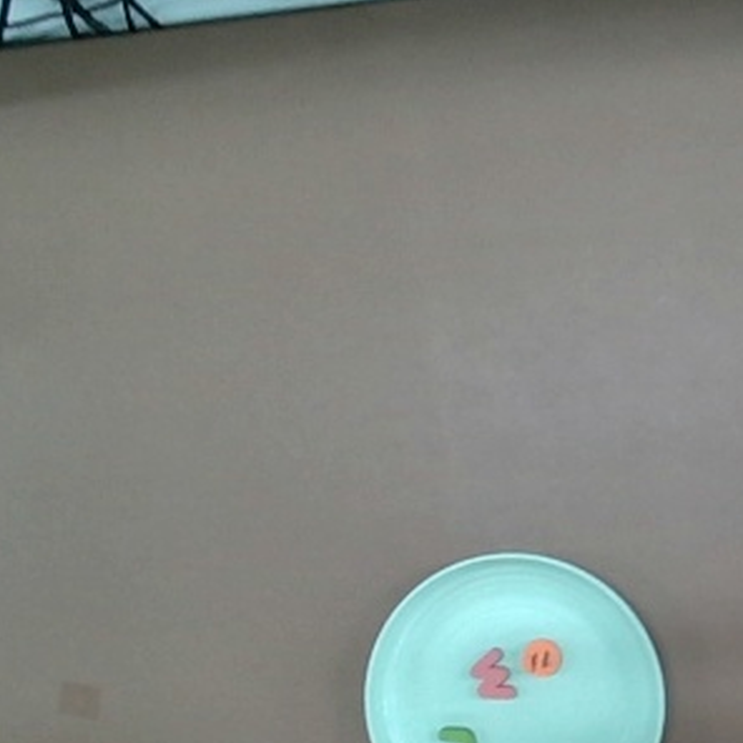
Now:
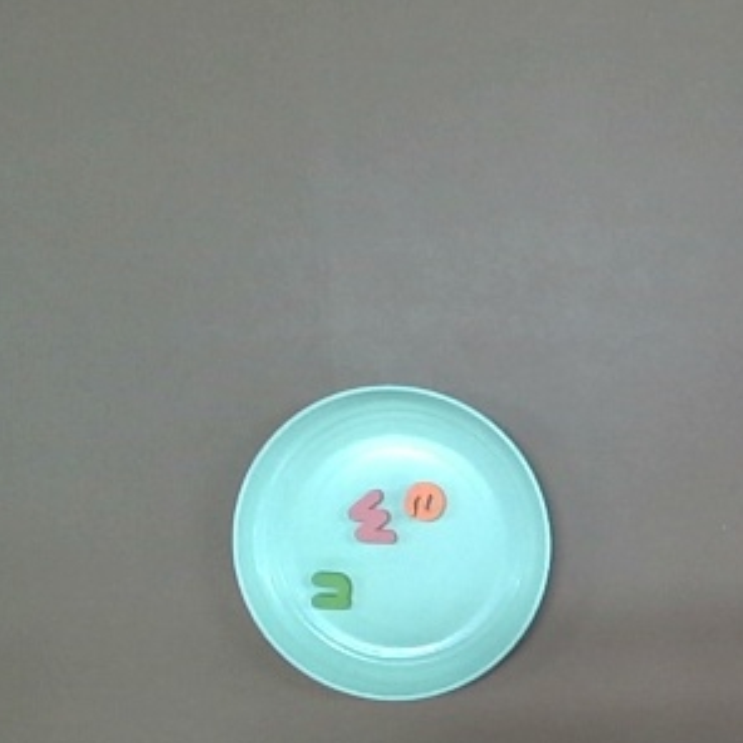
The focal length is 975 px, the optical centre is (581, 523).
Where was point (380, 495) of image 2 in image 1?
[499, 653]
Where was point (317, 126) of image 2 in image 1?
[427, 315]
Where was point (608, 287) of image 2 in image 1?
[706, 445]
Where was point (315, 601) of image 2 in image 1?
out of view
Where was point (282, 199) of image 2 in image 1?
[398, 383]
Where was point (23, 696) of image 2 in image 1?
out of view
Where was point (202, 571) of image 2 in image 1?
[337, 729]
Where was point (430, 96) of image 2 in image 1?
[530, 280]
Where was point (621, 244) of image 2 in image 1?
[716, 405]
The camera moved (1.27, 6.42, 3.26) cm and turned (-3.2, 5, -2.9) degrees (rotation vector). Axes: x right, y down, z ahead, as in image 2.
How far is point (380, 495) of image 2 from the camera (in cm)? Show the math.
Same point in image 1: (499, 653)
Lens distortion: small
Corrected for the turn = (499, 653) rotated by (3.2, -5, 2.9) degrees = (408, 593)
Parallax in y = 593 − 495 = 98 px
Pixels from centre = 593 − 523 = 70 px
Depth = (focal length × move down − pixels from centre × move ahead) / parallax = (975 × 6.42 − 70 × 3.26) / 98 = (6259.5 − 228.2) / 98 = 6031.3 / 98 = 61.5 cm
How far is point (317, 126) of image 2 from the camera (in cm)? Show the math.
Same point in image 1: (427, 315)
Lens distortion: small
Corrected for the turn = (427, 315) rotated by (3.2, -5, 2.9) degrees = (348, 243)
Parallax in y = 243 − 126 = 117 px
Pixels from centre = 243 − 523 = -280 px
Depth = (focal length × move down − pixels from centre × move ahead) / parallax = (975 × 6.42 − (-280) × 3.26) / 117 = (6259.5 − (-912.8)) / 117 = 7172.3 / 117 = 61.3 cm
